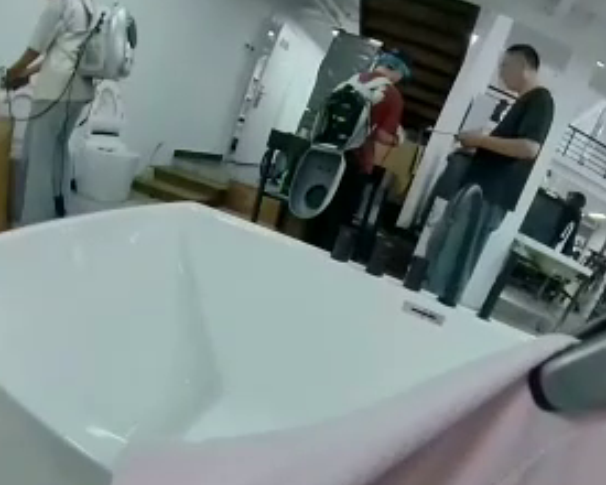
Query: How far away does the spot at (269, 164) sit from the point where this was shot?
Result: 310.0 cm
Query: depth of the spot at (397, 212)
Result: 343.3 cm
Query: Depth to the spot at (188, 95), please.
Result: 421.4 cm
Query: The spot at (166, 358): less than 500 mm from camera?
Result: No
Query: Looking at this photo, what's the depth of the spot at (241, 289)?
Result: 94.4 cm
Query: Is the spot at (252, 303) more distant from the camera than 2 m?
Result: No
